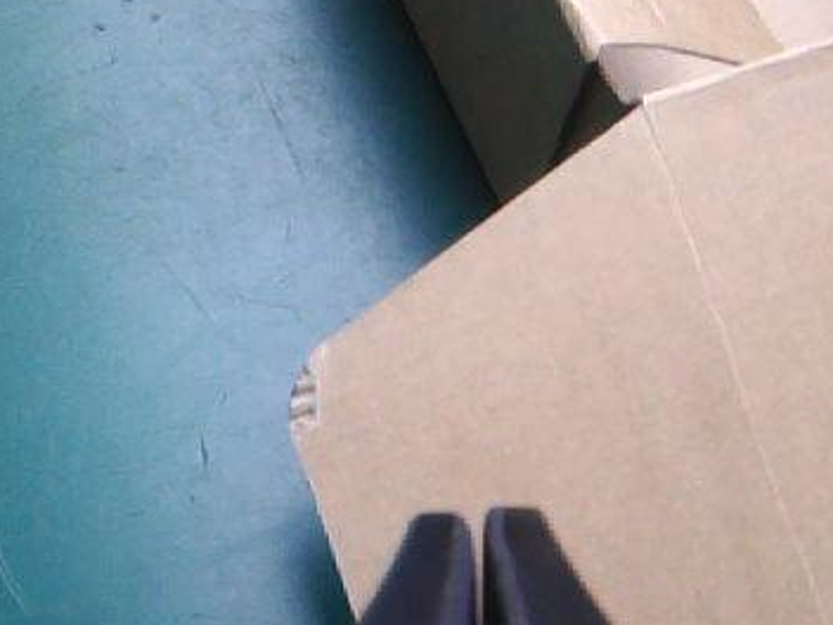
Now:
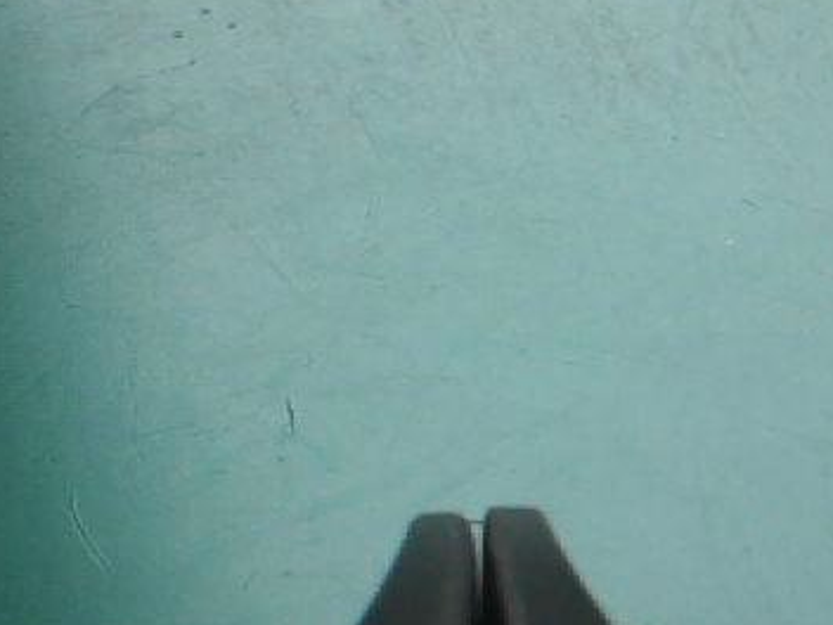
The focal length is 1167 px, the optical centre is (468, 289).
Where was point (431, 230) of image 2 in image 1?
[348, 258]
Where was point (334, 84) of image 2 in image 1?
[259, 88]
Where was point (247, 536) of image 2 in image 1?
[160, 577]
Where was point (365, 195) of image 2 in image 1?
[285, 217]
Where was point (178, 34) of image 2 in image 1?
[99, 26]
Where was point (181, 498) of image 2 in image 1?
[99, 539]
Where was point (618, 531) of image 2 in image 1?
hidden
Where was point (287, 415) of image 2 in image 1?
[201, 455]
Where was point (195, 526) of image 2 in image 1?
[112, 567]
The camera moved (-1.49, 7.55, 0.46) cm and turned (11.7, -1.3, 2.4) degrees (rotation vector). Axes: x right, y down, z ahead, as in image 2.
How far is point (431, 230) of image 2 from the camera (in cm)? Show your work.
In image 1: (348, 258)
Lens distortion: small
Without the rotation = (348, 258) rotated by (-11.7, 1.3, -2.4) degrees = (377, 503)
Disparity in y = 503 − 230 = 273 px
Pixels from centre = 503 − 289 = 214 px
Depth = (focal length × move down − pixels from centre × move ahead) / disparity = (1167 × 7.55 − 214 × 0.46) / 273 = (8810.85 − 98.44) / 273 = 8712.41 / 273 = 31.9 cm
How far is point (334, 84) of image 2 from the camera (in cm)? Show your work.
In image 1: (259, 88)
Lens distortion: small
Without the rotation = (259, 88) rotated by (-11.7, 1.3, -2.4) degrees = (286, 337)
Disparity in y = 337 − 84 = 253 px
Pixels from centre = 337 − 289 = 48 px
Depth = (focal length × move down − pixels from centre × move ahead) / disparity = (1167 × 7.55 − 48 × 0.46) / 253 = (8810.85 − 22.08) / 253 = 8788.77 / 253 = 34.7 cm
